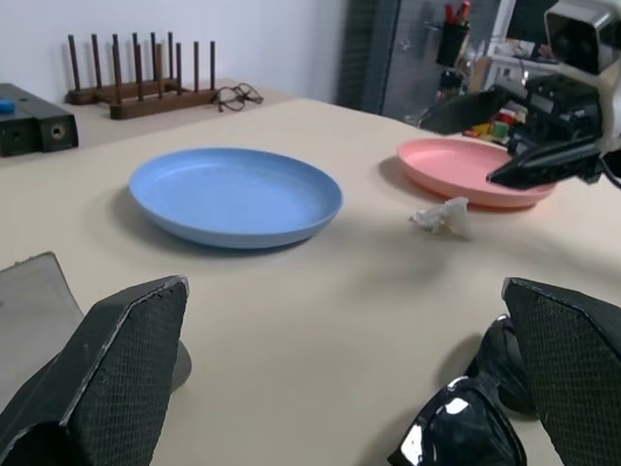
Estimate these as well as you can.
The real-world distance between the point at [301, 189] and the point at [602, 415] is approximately 16.4 inches.
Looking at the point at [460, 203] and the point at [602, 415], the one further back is the point at [460, 203].
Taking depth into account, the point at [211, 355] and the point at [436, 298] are 6.6 inches apart.
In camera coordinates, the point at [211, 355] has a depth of 10.2 inches.
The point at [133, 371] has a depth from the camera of 2.9 inches.
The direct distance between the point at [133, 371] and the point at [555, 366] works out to 2.9 inches.
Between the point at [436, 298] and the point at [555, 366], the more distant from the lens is the point at [436, 298].
